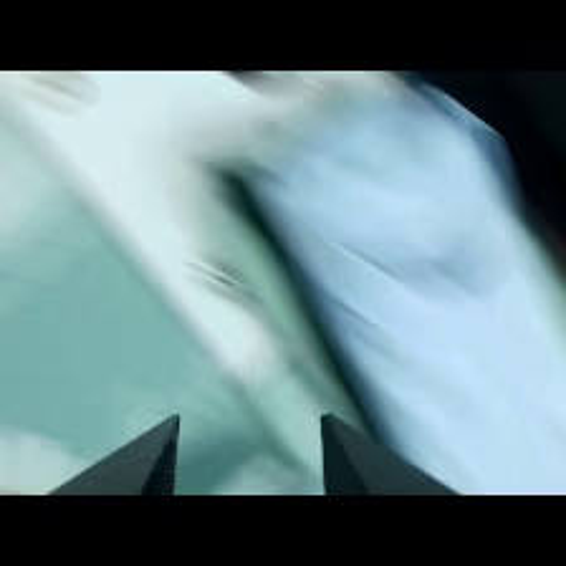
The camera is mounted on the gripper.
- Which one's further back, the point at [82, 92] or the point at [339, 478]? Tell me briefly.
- The point at [82, 92] is further away.
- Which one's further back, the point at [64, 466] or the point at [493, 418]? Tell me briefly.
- The point at [493, 418] is further away.
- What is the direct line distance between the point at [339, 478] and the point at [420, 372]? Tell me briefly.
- That's roughly 30.3 cm.
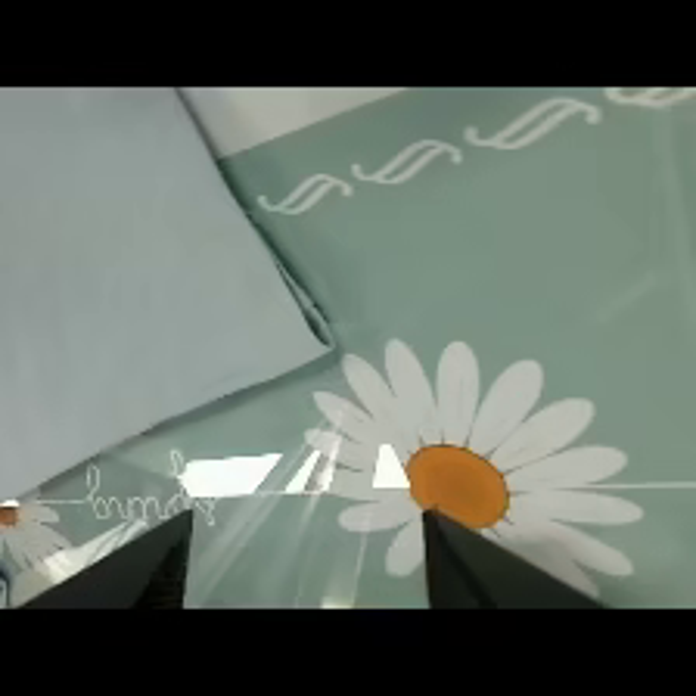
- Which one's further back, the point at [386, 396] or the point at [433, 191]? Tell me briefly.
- The point at [386, 396] is further away.
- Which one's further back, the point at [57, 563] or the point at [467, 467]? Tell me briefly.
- The point at [57, 563] is further away.
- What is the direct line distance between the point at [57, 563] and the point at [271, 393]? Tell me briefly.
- That's roughly 25.5 cm.
